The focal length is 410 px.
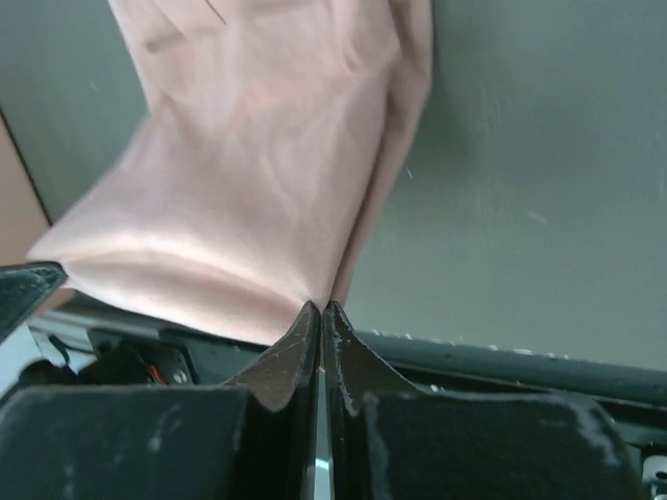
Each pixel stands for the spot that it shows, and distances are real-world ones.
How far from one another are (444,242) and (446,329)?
6.5 centimetres

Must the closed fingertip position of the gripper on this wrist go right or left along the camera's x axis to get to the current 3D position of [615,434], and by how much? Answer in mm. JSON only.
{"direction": "right", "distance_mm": 27}

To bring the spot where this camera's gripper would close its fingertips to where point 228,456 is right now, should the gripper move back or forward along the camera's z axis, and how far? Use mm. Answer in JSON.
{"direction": "back", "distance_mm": 119}

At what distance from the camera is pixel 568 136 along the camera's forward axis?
206mm

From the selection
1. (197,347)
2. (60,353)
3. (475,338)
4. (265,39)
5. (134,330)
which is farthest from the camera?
(60,353)

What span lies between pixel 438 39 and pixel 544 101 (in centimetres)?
6.5

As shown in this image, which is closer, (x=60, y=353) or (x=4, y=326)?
(x=4, y=326)

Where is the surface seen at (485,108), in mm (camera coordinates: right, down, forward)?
(82, -79, 220)

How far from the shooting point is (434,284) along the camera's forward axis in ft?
0.907

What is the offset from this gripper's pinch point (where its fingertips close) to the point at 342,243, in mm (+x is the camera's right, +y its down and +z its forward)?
(7, -24, 12)

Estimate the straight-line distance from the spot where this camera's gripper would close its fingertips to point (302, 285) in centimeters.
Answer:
1.3

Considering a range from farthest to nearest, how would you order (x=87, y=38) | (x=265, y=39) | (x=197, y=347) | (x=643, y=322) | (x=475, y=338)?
(x=197, y=347) → (x=87, y=38) → (x=475, y=338) → (x=265, y=39) → (x=643, y=322)

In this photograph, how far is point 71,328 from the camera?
0.589m

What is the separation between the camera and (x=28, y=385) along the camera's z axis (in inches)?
15.92

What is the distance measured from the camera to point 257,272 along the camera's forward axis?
175 millimetres

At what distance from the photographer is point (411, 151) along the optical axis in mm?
249

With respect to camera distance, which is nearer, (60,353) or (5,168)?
(5,168)

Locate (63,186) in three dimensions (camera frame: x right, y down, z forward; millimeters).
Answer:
(-309, -76, 461)

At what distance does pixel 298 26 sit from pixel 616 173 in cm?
19.0

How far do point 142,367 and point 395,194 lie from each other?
0.394 metres

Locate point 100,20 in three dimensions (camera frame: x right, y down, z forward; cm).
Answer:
(-19.3, -19.3, 33.4)

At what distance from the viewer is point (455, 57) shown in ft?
0.714

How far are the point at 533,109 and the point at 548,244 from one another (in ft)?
0.245

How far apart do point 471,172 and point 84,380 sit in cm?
45.5

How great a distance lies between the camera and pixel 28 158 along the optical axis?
1.558ft

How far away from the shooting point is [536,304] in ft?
0.809

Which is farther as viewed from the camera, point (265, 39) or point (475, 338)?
point (475, 338)
